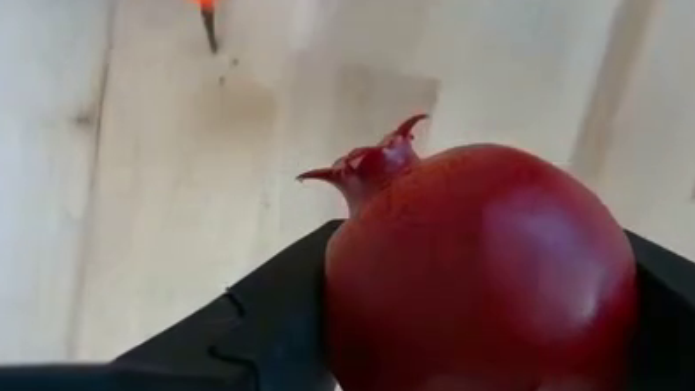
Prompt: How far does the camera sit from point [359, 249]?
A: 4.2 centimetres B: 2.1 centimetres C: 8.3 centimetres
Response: C

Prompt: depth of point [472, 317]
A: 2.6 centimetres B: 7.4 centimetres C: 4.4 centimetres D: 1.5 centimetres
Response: B

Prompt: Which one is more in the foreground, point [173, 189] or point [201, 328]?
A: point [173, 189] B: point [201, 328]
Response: B

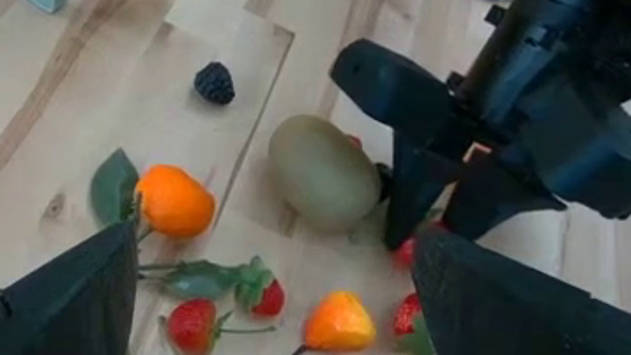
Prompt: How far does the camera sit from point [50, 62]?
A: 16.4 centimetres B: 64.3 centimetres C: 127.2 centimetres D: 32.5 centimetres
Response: D

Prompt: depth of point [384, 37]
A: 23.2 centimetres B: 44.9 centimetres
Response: B

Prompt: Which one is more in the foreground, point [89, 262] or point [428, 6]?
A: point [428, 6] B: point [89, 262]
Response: B

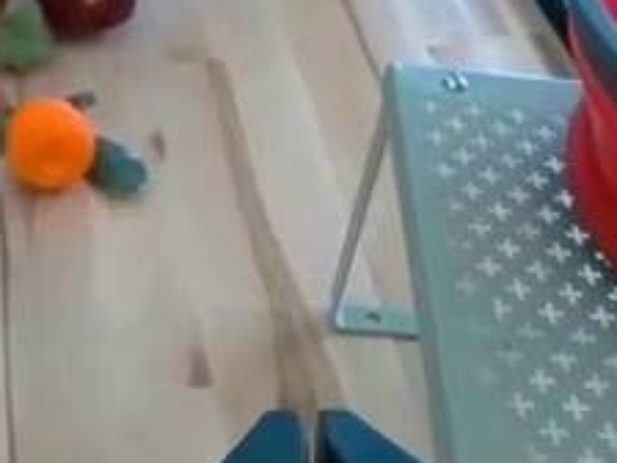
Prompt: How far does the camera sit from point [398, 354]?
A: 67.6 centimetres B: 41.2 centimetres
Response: B

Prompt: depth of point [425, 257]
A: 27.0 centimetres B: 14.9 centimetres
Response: A

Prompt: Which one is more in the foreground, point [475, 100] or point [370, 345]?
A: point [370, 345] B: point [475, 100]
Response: B

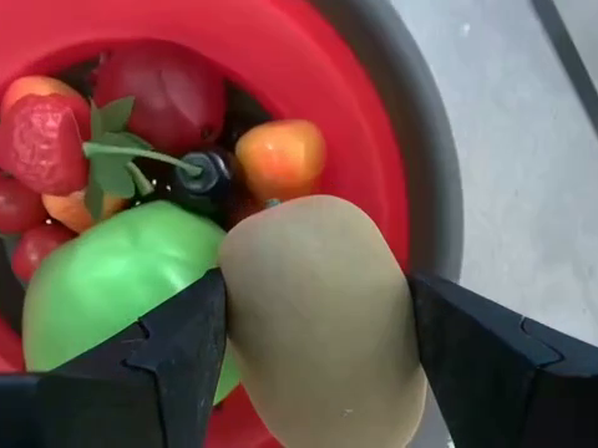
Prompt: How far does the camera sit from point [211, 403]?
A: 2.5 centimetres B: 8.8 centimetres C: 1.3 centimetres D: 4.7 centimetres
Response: B

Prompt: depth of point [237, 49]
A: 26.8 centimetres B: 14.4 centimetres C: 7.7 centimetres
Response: B

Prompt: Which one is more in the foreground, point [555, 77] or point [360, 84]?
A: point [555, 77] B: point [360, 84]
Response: B

